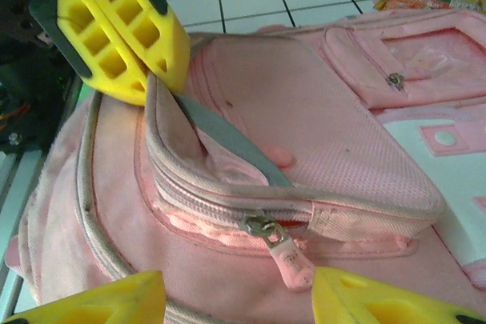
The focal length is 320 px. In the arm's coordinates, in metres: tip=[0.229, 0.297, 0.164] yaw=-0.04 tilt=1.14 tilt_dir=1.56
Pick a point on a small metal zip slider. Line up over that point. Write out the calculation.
Small metal zip slider: pixel (296, 269)
Where the gripper would land: (241, 314)
Gap right in the image ≈ 0.021 m
Gap up in the image ≈ 0.014 m
Image right, in the arm's axes = (cos(yaw), sin(yaw)) = (cos(-0.04), sin(-0.04)) = (0.999, -0.040)
Image up, in the arm's axes = (-sin(yaw), cos(yaw)) = (0.040, 0.999)
Move = gap right × image right + gap up × image up = 0.021 × (0.999, -0.040) + 0.014 × (0.040, 0.999) = (0.022, 0.013) m
Goal = tip + move = (0.229, 0.297) + (0.022, 0.013) = (0.251, 0.310) m
Distance to move = √(0.022² + 0.013²) = 0.026 m
Lined up before moving (within 0.02 m)? 0.026 ≥ 0.02, so no
